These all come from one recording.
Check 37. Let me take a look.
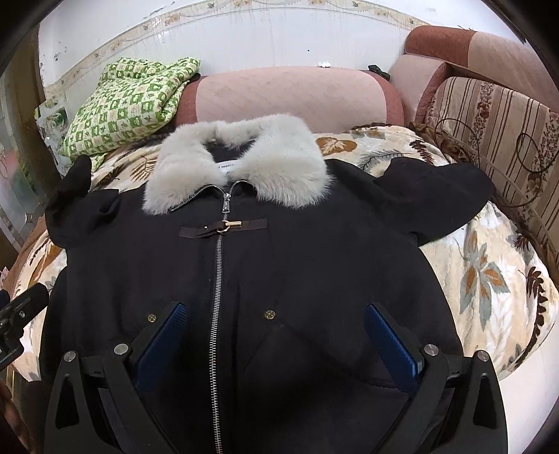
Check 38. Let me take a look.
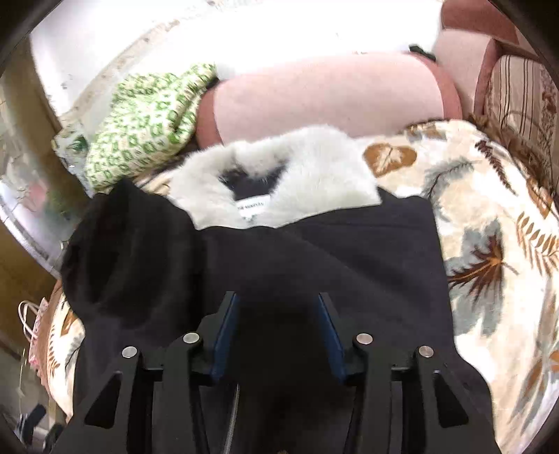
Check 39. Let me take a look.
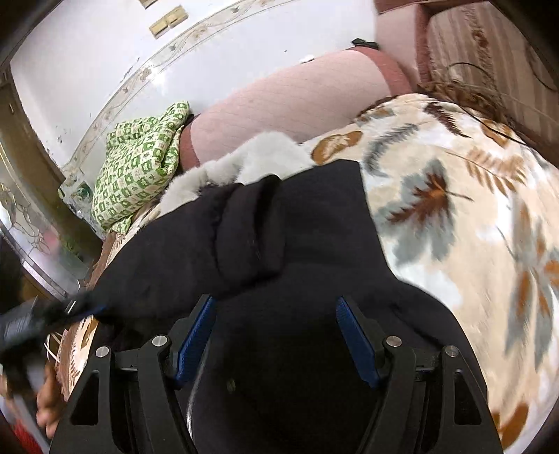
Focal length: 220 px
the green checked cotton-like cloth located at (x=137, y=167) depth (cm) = 54
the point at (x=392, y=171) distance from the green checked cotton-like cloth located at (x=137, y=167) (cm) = 67
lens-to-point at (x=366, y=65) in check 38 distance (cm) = 38
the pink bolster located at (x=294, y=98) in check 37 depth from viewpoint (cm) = 55
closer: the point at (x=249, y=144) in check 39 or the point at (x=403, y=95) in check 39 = point at (x=249, y=144) in check 39
